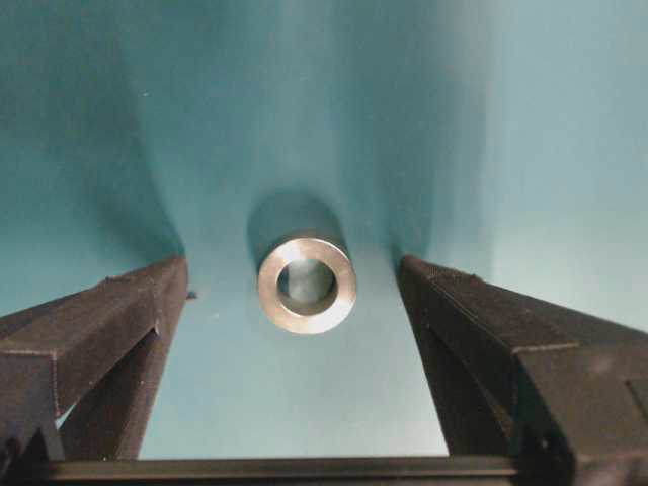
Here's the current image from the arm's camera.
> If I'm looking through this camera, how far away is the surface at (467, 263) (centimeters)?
17.3
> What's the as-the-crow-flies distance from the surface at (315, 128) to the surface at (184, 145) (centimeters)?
3.4
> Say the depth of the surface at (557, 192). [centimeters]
16.9
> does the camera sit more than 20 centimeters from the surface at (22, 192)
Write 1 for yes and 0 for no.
0
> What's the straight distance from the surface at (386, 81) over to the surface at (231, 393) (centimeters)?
9.4
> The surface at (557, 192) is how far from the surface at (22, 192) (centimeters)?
13.9
